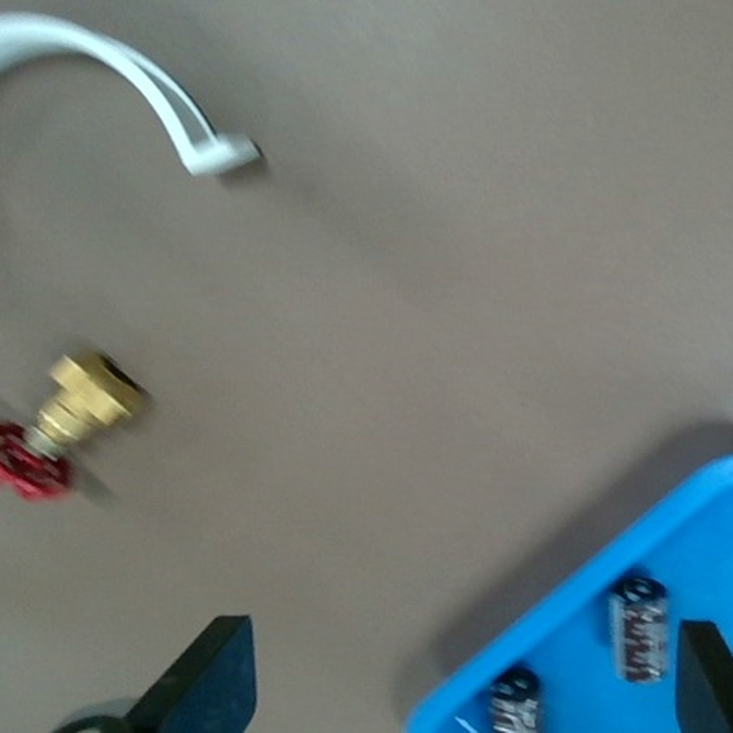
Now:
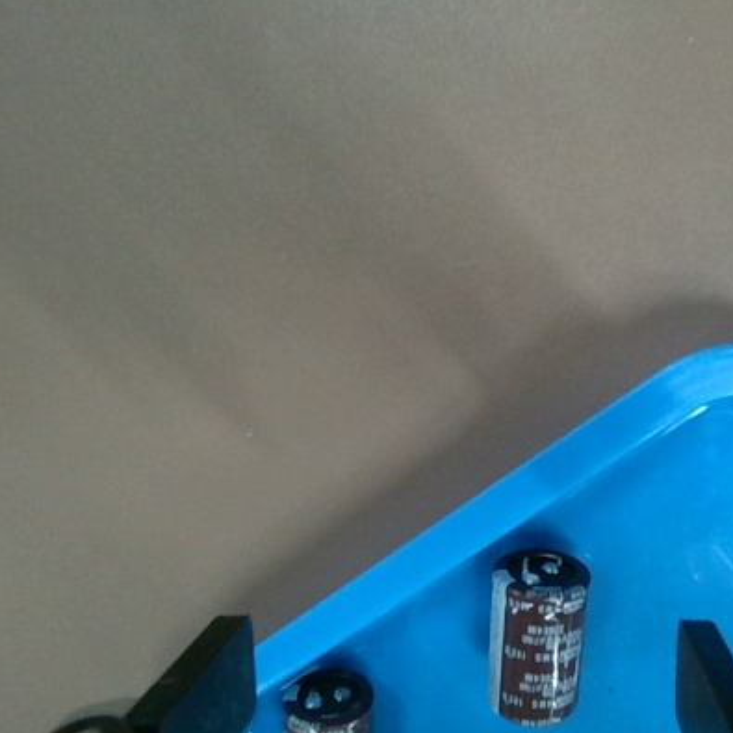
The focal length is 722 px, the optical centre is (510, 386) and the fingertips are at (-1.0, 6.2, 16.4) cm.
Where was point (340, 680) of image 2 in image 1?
[519, 675]
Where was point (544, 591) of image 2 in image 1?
[641, 603]
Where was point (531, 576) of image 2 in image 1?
[632, 595]
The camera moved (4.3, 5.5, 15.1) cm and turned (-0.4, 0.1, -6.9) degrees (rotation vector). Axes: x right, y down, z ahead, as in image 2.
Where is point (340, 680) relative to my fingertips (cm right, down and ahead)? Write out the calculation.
In image 1: (519, 675)
Lens distortion: small
With the camera's turn undone = (519, 675) rotated by (0.4, -0.1, 6.9) degrees = (483, 668)
Parallax in x = 483 - 340 = 143 px
Pixels from centre = 483 - 510 = -27 px
Depth = (focal length * move right - pixels from centre * move ahead) / parallax = (722 * 4.3 - (-27) * 15.1) / 143 = (3104.6 - (-407.7)) / 143 = 3512.3 / 143 = 24.6 cm
Right of the camera = (x - centre x) * depth / focal length = (340 - 510) * 24.6 / 722 = -5.8 cm
Down from the camera = (y - centre y) * depth / focal length = (680 - 386) * 24.6 / 722 = 10.0 cm
From the fingertips = (right, down, depth) - fingertips = (-5.8, 10.0, 24.6) - (-1.0, 6.2, 16.4) = (-4.8, 3.8, 8.2) cm
Between the fingers? no
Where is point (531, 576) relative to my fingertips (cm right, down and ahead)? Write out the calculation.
In image 1: (632, 595)
Lens distortion: small
With the camera's turn undone = (632, 595) rotated by (0.4, -0.1, 6.9) degrees = (605, 603)
Parallax in x = 605 - 531 = 74 px
Pixels from centre = 605 - 510 = 95 px
Depth = (focal length * move right - pixels from centre * move ahead) / parallax = (722 * 4.3 - 95 * 15.1) / 74 = (3104.6 - 1434.5) / 74 = 1670.1 / 74 = 22.6 cm
Right of the camera = (x - centre x) * depth / focal length = (531 - 510) * 22.6 / 722 = 0.7 cm
Down from the camera = (y - centre y) * depth / focal length = (576 - 386) * 22.6 / 722 = 5.9 cm
From the fingertips = (right, down, depth) - fingertips = (0.7, 5.9, 22.6) - (-1.0, 6.2, 16.4) = (1.7, -0.3, 6.2) cm
Between the fingers? no
